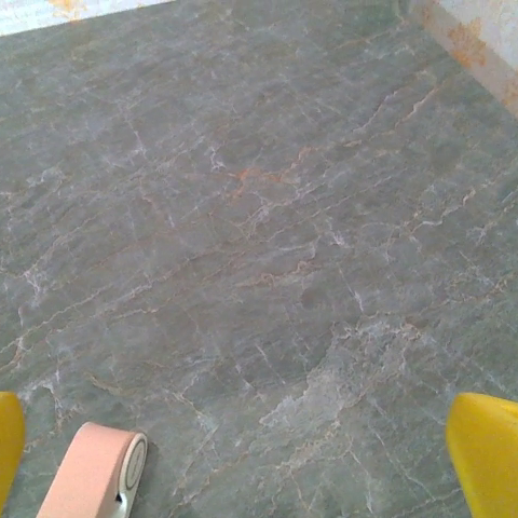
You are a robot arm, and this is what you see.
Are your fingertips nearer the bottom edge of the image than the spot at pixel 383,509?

No.

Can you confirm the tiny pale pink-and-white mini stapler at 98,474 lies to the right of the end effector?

No.

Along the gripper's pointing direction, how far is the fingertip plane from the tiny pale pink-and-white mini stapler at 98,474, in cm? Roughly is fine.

4

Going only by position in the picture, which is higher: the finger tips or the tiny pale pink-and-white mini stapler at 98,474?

The finger tips.

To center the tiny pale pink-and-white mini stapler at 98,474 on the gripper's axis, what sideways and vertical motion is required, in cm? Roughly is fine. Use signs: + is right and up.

-5, -8

